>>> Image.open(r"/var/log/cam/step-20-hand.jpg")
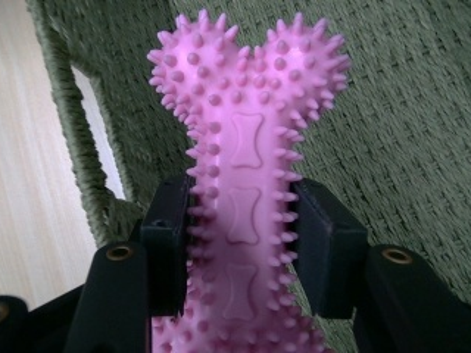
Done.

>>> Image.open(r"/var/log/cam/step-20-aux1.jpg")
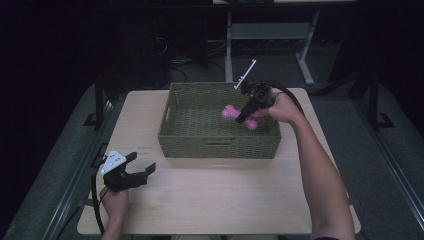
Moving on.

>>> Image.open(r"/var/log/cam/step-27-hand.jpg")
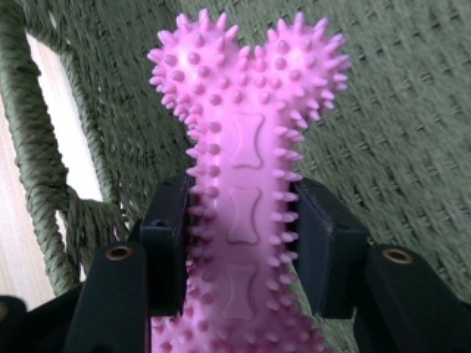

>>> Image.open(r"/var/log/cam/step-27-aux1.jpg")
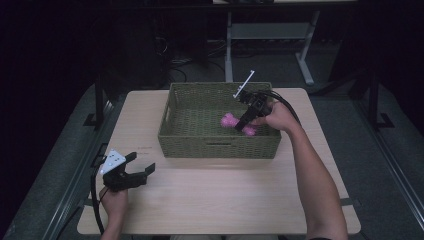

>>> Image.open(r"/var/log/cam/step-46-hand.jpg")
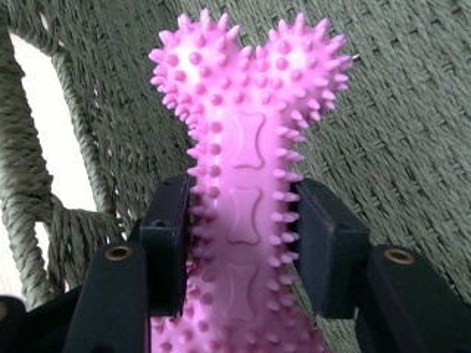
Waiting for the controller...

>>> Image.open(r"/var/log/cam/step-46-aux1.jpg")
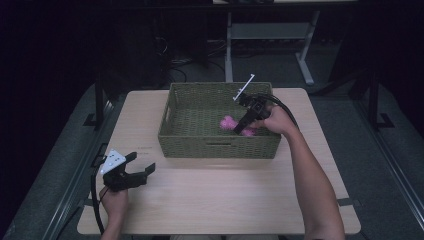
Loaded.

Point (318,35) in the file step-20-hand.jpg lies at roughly 79 mm from the camera.
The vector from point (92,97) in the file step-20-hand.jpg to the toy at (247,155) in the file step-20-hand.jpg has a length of 234 mm.
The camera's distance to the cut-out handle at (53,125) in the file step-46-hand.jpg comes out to 228 mm.
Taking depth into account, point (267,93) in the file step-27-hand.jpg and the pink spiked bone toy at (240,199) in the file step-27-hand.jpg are 26 mm apart.
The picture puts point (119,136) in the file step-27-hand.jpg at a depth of 177 mm.
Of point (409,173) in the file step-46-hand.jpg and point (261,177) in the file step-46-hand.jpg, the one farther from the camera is point (409,173) in the file step-46-hand.jpg.
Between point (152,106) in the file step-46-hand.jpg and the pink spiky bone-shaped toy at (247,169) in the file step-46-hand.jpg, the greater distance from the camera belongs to point (152,106) in the file step-46-hand.jpg.
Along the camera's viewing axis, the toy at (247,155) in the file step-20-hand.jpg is 78 mm out.
